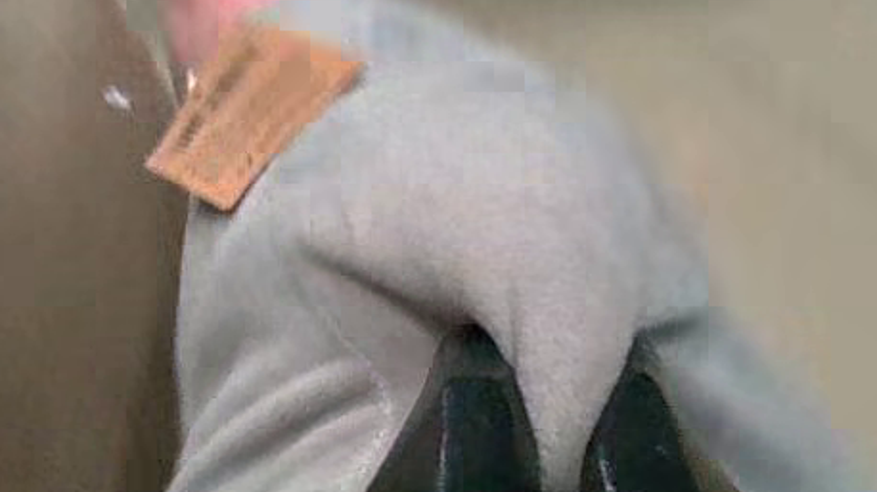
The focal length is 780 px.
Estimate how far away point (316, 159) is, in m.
0.130
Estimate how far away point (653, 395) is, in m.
0.072
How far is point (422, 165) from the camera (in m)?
0.109
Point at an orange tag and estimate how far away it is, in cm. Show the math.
Location: (269, 83)
Edge pixels: (192, 192), (307, 36)
Size in the image = √((307 - 192)² + (192 - 36)²) = 194 px
Physical size ≈ 4.3 cm
Distance = focal length · physical size / size in the image = 780 · 4.3 / 194 = 17.3 cm
